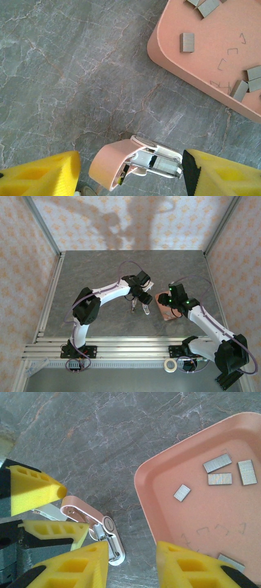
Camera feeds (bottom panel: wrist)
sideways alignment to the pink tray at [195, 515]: right by 7.4 centimetres
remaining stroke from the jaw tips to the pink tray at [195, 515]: 8.4 centimetres
